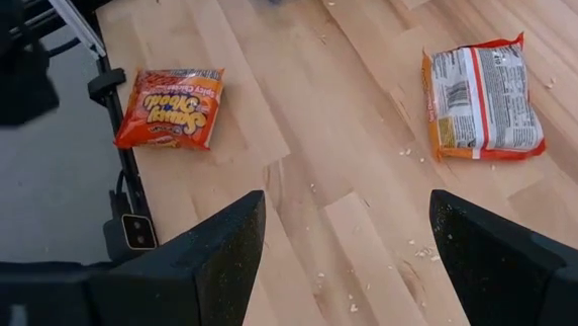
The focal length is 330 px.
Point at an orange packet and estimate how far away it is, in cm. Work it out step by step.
Pixel: (170, 108)
Edge pixels: (127, 108), (218, 109)
Span in pixels = √((218 - 127)² + (109 - 108)²) = 91 px
Physical span ≈ 12.1 cm
Depth = focal length · physical span / span in pixels = 330 · 12.1 / 91 = 43.9 cm
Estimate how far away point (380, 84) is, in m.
0.423
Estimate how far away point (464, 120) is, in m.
0.352
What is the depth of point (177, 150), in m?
0.444
